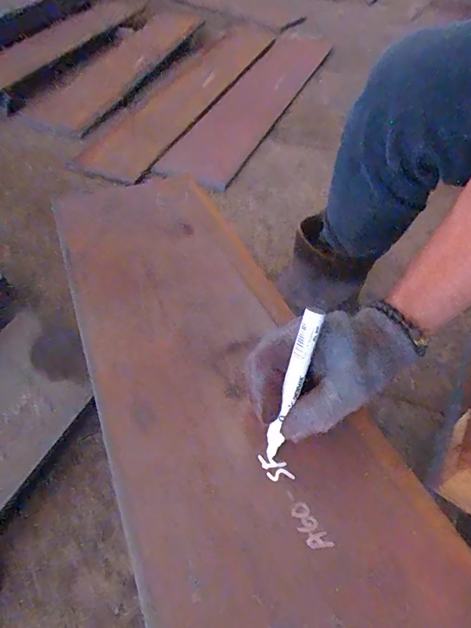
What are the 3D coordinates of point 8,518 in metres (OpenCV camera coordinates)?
(-0.300, 0.270, 0.511)

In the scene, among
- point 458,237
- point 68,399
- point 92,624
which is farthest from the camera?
point 68,399

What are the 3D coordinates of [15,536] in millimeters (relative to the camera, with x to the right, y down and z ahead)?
(-289, 292, 508)

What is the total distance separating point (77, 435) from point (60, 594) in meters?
0.198

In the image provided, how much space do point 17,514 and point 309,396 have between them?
18.10 inches

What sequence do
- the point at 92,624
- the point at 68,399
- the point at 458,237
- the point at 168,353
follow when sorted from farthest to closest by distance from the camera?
the point at 68,399 > the point at 92,624 > the point at 168,353 > the point at 458,237

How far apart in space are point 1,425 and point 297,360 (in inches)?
20.30

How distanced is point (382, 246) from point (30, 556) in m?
0.647

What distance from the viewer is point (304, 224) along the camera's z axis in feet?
2.026

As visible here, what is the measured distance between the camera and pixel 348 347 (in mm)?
302

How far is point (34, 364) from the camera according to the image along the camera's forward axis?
650 mm

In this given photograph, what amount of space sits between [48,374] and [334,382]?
532mm

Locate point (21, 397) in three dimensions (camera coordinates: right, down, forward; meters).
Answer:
(-0.340, 0.133, 0.614)

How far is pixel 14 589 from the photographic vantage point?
0.489m

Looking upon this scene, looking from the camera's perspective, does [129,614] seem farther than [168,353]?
Yes

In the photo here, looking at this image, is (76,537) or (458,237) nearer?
(458,237)

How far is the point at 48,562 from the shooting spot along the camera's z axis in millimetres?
513

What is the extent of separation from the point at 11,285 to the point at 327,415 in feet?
2.094

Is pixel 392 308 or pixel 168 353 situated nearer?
pixel 392 308

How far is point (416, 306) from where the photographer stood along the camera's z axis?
317 mm

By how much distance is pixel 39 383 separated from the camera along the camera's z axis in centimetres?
63.7

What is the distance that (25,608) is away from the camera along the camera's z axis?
1.592ft

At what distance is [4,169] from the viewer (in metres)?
0.628
